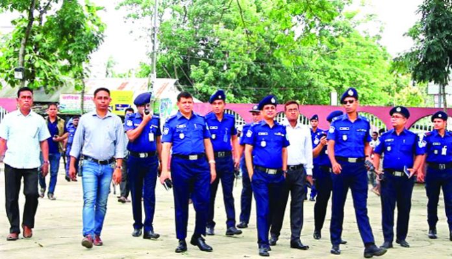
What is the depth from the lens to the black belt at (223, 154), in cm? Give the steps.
Edge pixels: (214, 154), (231, 153)
Actual size across the view ~ 24.8 cm
Apparent size = sqrt((231 - 214)**2 + (154 - 153)**2) = 17 px
Focal length ~ 760 px
Depth = focal length * actual size / apparent size = 760 * 24.8 / 17 = 1108.7 cm
